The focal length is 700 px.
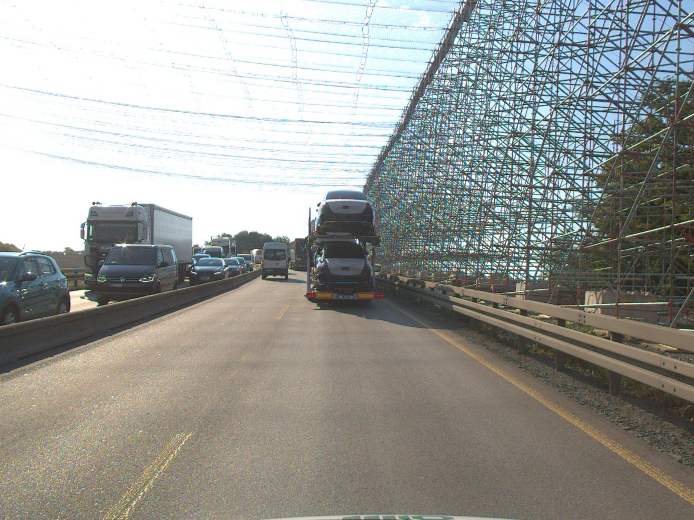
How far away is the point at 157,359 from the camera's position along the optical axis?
34.9 ft

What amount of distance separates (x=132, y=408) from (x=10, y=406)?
1.27 metres

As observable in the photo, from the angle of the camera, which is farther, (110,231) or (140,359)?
(110,231)

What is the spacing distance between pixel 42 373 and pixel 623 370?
7284 millimetres

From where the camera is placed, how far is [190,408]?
7.16 meters

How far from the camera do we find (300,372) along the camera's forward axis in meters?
9.60

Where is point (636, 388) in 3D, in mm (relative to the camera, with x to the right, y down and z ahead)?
(3448, 1453, 8274)

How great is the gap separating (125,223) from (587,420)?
2801 centimetres

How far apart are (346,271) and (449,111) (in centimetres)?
2849

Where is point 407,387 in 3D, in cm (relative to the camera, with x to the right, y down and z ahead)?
(74, 149, 855)

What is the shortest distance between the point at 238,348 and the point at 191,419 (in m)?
5.32

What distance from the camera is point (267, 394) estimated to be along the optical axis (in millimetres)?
7963

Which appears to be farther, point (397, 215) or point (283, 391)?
point (397, 215)

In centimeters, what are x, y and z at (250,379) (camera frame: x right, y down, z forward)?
(-123, 145, 896)

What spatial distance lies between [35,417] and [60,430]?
0.59 metres

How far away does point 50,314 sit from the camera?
14.0 m

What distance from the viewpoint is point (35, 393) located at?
7963 mm

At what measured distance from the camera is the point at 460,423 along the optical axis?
6.64 m

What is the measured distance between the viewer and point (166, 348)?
11.9 m

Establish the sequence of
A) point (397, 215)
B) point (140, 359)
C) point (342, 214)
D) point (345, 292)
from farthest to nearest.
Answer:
point (397, 215)
point (345, 292)
point (342, 214)
point (140, 359)

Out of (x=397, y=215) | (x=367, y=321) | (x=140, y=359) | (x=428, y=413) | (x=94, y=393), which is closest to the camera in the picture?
(x=428, y=413)

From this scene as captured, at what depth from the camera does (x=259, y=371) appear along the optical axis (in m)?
9.59

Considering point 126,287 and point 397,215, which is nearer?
point 126,287
